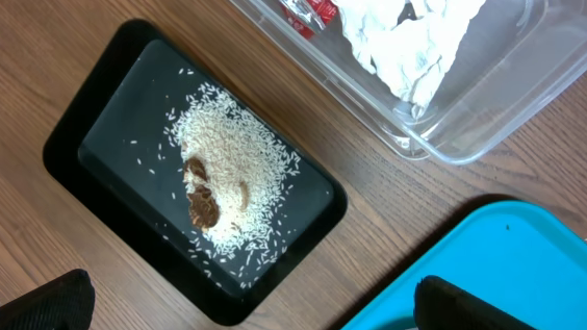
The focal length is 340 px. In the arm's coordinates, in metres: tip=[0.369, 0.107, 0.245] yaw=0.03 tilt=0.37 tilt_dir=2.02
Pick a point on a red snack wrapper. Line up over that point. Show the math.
Red snack wrapper: at (315, 1)
Where the gripper would land: (295, 176)
Error right in the picture ≈ 0.015 m
Error up in the picture ≈ 0.147 m
Picture right, in the arm's axes = (cos(yaw), sin(yaw)) = (cos(0.03), sin(0.03)) = (1.000, 0.030)
Picture up, in the arm's axes = (-sin(yaw), cos(yaw)) = (-0.030, 1.000)
Move = error right · picture right + error up · picture up = 0.015 · (1.000, 0.030) + 0.147 · (-0.030, 1.000) = (0.011, 0.147) m
Target = tip + move = (0.369, 0.107) + (0.011, 0.147) = (0.380, 0.254) m
Length of the move = √(0.011² + 0.147²) = 0.147 m
Lined up before moving (within 0.02 m)? 0.147 ≥ 0.02, so no
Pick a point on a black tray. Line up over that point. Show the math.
Black tray: at (135, 85)
Where the gripper would land: (295, 176)
Error right in the picture ≈ -0.168 m
Error up in the picture ≈ 0.091 m
Picture right, in the arm's axes = (cos(yaw), sin(yaw)) = (cos(0.03), sin(0.03)) = (1.000, 0.030)
Picture up, in the arm's axes = (-sin(yaw), cos(yaw)) = (-0.030, 1.000)
Move = error right · picture right + error up · picture up = -0.168 · (1.000, 0.030) + 0.091 · (-0.030, 1.000) = (-0.171, 0.086) m
Target = tip + move = (0.369, 0.107) + (-0.171, 0.086) = (0.198, 0.193) m
Length of the move = √((-0.171)² + 0.086²) = 0.191 m
Lined up before moving (within 0.02 m)? 0.191 ≥ 0.02, so no
